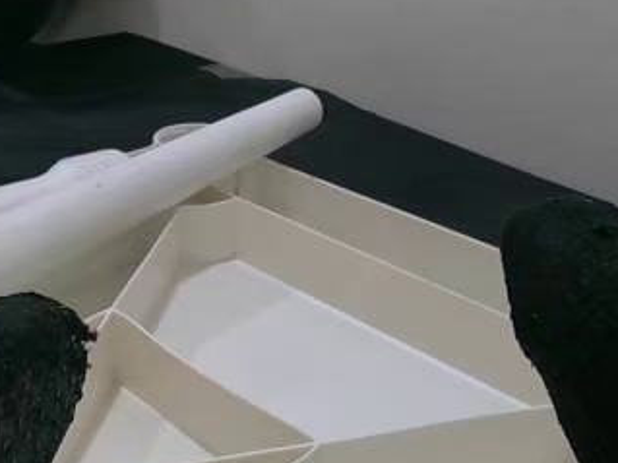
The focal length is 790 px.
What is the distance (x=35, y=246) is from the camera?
0.327m

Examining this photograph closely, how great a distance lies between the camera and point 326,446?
24.4cm

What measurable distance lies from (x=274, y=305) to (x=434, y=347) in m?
0.079

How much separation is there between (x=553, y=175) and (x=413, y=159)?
9.8 centimetres

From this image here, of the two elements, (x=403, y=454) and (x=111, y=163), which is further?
(x=111, y=163)

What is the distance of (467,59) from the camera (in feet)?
1.877

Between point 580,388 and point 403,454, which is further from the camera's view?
point 403,454

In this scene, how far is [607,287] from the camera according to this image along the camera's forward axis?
0.269 feet

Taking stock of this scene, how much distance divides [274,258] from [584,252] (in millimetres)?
312

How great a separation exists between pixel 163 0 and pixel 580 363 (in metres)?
0.748

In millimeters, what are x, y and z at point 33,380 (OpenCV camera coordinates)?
(-31, 17, 84)

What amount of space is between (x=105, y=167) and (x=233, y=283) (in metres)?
0.086

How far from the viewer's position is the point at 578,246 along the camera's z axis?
9.1 centimetres

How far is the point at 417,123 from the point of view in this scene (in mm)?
615

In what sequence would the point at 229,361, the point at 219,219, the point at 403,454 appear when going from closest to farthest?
the point at 403,454 → the point at 229,361 → the point at 219,219

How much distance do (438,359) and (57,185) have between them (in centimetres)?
19.4

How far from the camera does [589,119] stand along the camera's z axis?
0.530 metres

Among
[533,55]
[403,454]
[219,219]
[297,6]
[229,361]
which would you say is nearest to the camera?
[403,454]

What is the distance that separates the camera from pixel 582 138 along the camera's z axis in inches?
21.12

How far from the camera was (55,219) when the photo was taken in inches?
13.31

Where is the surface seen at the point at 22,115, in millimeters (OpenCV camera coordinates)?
(-210, -84, 556)

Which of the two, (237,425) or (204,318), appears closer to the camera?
(237,425)

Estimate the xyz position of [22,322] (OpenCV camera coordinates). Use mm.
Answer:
(-33, 11, 87)
